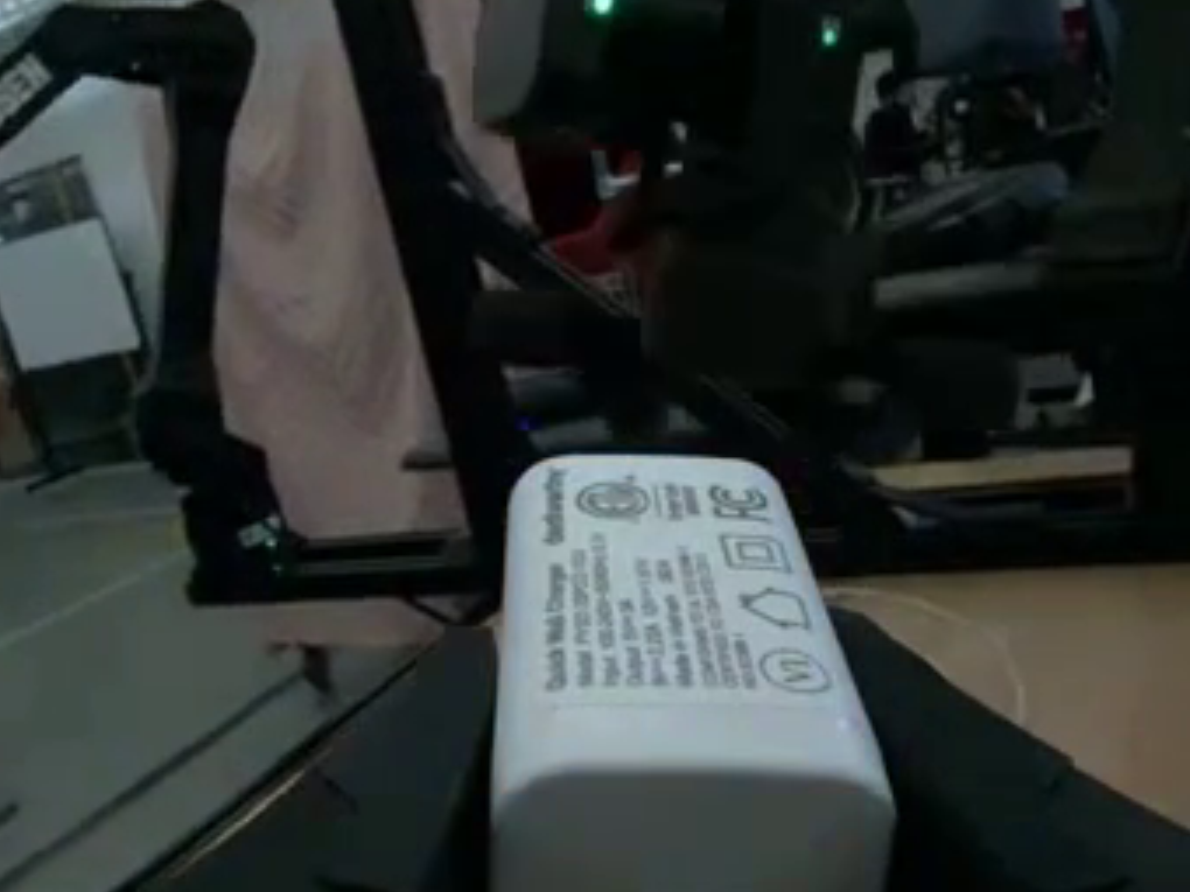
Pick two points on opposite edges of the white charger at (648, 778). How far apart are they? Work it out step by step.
Real size ≈ 2.6 cm
Endpoints: (491, 778), (887, 778)
Size in the image = 887 - 491 = 396 px
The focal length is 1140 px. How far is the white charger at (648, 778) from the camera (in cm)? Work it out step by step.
Distance from the camera = focal length × real size / size in the image = 1140 × 2.6 / 396 = 7.5 cm
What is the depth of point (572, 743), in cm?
7.6
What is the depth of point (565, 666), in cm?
8.4
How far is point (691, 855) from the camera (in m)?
0.08
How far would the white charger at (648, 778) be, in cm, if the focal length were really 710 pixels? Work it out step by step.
Distance from the camera = focal length × real size / size in the image = 710 × 2.6 / 396 = 4.7 cm
